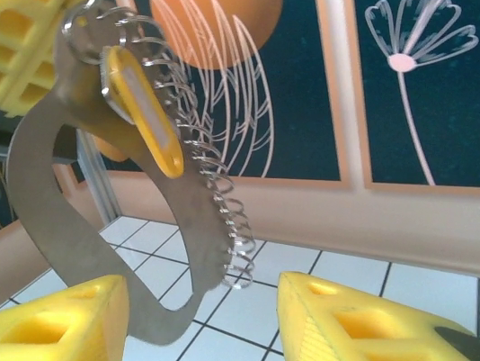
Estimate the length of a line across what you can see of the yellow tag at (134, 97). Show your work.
True span ≈ 4.7 cm
Edge pixels: (109, 49), (175, 177)
Span in the image = sqrt((175 - 109)^2 + (177 - 49)^2) = 144 px
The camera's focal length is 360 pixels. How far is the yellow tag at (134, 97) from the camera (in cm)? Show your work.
Distance = focal length * true span / span in the image = 360 * 4.7 / 144 = 11.8 cm
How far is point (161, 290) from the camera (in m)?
0.587
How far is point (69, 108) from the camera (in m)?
0.115
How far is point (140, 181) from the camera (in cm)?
82.1
